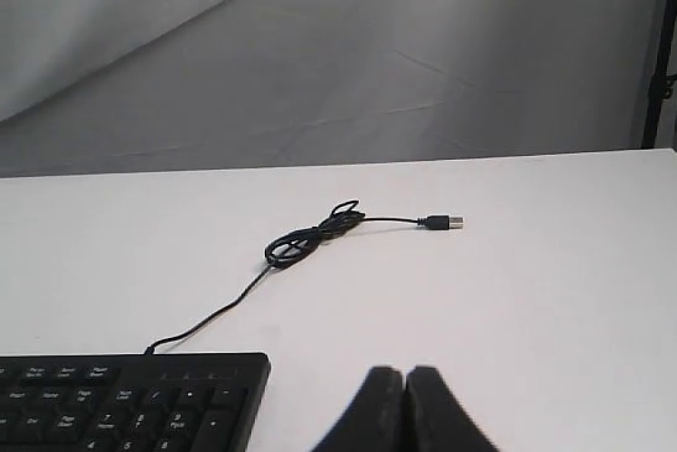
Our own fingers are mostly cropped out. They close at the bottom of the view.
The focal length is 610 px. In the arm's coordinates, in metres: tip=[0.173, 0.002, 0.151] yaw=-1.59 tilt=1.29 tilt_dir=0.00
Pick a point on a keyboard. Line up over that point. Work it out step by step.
Keyboard: pixel (119, 432)
Where the gripper would land: below the picture
Error right in the picture: about -0.155 m
Error up in the picture: about 0.139 m
Picture right, in the arm's axes = (cos(yaw), sin(yaw)) = (cos(-1.59), sin(-1.59)) = (-0.019, -1.000)
Picture up, in the arm's axes = (-sin(yaw), cos(yaw)) = (1.000, -0.019)
Move = error right * picture right + error up * picture up = -0.155 * (-0.019, -1.000) + 0.139 * (1.000, -0.019) = (0.142, 0.152) m
New position = tip + move = (0.173, 0.002) + (0.142, 0.152) = (0.315, 0.154) m
Length of the move = sqrt(0.142^2 + 0.152^2) = 0.208 m
Lined up to begin with (within 0.02 m)? 0.208 >= 0.02, so no
